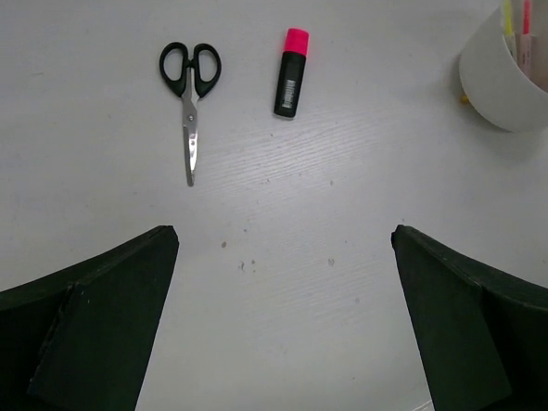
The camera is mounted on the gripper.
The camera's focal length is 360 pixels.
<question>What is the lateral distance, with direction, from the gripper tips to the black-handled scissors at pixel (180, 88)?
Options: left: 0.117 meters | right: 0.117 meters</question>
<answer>left: 0.117 meters</answer>
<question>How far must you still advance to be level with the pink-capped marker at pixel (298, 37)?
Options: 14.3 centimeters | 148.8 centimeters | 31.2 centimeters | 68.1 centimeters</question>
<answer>31.2 centimeters</answer>
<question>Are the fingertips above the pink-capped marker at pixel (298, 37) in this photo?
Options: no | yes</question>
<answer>no</answer>
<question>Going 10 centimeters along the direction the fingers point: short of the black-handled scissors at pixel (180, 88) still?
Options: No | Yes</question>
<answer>Yes</answer>
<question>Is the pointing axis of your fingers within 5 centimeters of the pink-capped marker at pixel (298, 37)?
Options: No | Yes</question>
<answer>No</answer>
